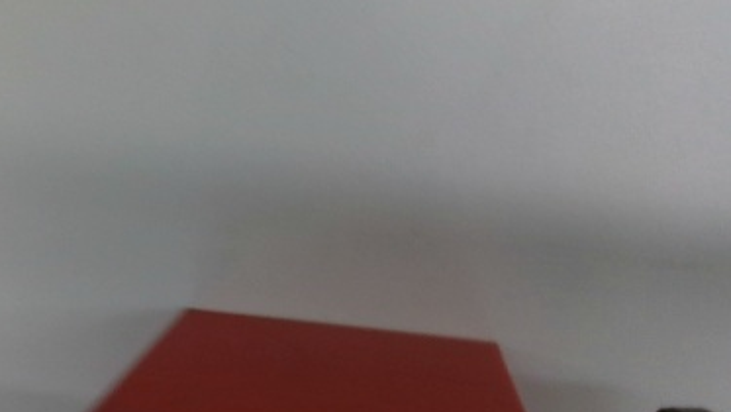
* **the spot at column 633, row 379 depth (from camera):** 0.148 m
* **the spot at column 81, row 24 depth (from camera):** 0.140 m
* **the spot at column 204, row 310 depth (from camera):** 0.147 m
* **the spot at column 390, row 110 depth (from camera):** 0.142 m
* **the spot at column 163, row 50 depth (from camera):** 0.141 m
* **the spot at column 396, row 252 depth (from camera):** 0.145 m
